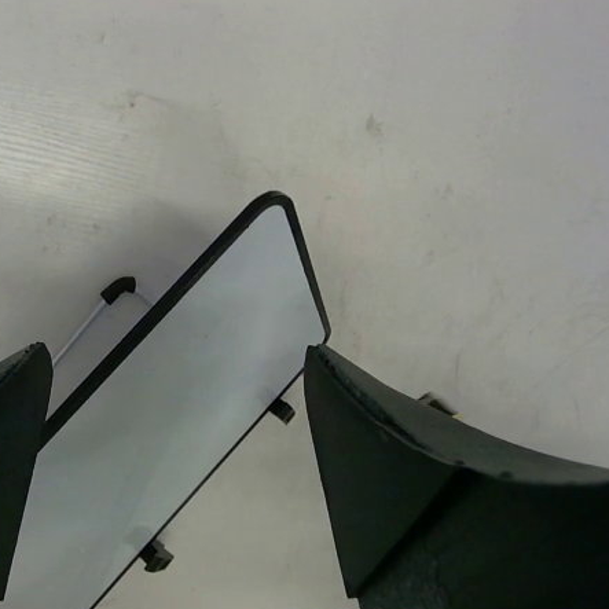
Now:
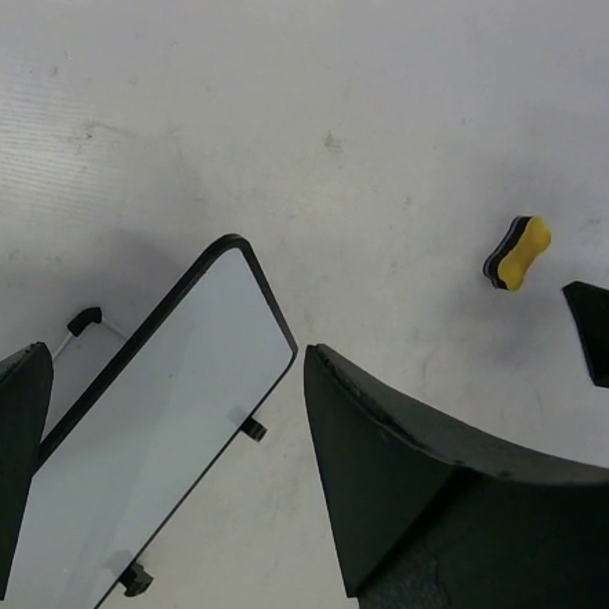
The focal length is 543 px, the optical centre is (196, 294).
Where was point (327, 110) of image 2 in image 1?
[370, 91]
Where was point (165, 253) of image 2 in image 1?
[199, 226]
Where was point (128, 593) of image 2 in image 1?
[148, 568]
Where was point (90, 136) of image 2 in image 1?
[132, 105]
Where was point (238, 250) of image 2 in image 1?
[280, 208]
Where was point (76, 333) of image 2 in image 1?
[109, 301]
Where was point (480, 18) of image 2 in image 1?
[531, 4]
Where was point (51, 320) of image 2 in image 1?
[85, 288]
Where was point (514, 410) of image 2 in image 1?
[550, 413]
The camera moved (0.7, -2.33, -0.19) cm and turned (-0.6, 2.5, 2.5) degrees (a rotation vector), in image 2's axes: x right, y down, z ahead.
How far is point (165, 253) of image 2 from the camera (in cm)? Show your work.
Same point in image 1: (199, 226)
Lens distortion: small
Corrected for the turn = (199, 226) rotated by (0.6, -2.5, -2.5) degrees = (172, 221)
Parallax in y = 221 - 253 = -32 px
Pixels from centre = 221 - 294 = -73 px
Depth = (focal length · move down - pixels from centre · move ahead) / parallax = (543 · (-2.33) - (-73) · (-0.19)) / (-32) = (-1265.19 - 13.87) / (-32) = -1279.06 / (-32) = 40.0 cm
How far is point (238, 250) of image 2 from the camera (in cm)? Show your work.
Same point in image 1: (280, 208)
Lens distortion: small
Corrected for the turn = (280, 208) rotated by (0.6, -2.5, -2.5) degrees = (252, 200)
Parallax in y = 200 - 250 = -50 px
Pixels from centre = 200 - 294 = -94 px
Depth = (focal length · move down - pixels from centre · move ahead) / parallax = (543 · (-2.33) - (-94) · (-0.19)) / (-50) = (-1265.19 - 17.86) / (-50) = -1283.05 / (-50) = 25.7 cm
